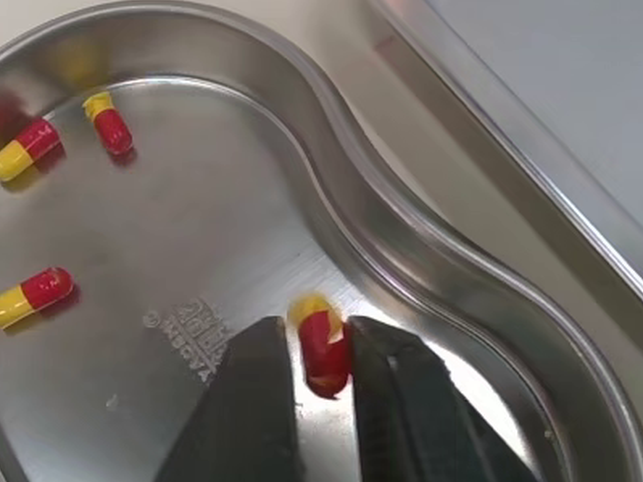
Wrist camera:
Q1. Less than 400 mm from the camera: is that where the dish @ (231, 205) is?
Options: No | Yes
A1. Yes

Q2. Checking: how far is the point at (290, 68) from my camera right now?
Options: 75 mm | 35 mm | 162 mm
A2. 162 mm

Q3. Determine the distance from the small stamp @ (200, 329) to the point at (261, 55).
Options: 72 mm | 38 mm
A3. 72 mm

Q4. Estimate the camera's range to the small stamp @ (200, 329).
Options: 82 mm | 286 mm | 153 mm
A4. 153 mm

Q5. the point at (634, 476) further from lens than the point at (439, 47)
Options: No | Yes
A5. No

Q6. Could you estimate how far the point at (107, 39) is from the camera?
Options: 85 mm | 22 mm | 168 mm | 43 mm
A6. 168 mm

